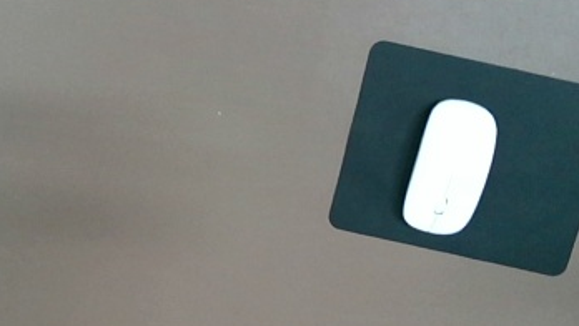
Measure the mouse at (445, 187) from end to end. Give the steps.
Real size ≈ 11.2 cm
Endpoints: (432, 234), (470, 101)
Apparent size = √((470 - 432)² + (234 - 101)²) = 138 px
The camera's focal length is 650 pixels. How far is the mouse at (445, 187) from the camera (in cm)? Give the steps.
Depth = focal length × real size / apparent size = 650 × 11.2 / 138 = 52.8 cm
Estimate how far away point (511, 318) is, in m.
0.555
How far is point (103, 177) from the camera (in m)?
0.559
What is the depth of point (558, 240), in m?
0.541
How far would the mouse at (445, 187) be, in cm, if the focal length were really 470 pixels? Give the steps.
Depth = focal length × real size / apparent size = 470 × 11.2 / 138 = 38.1 cm
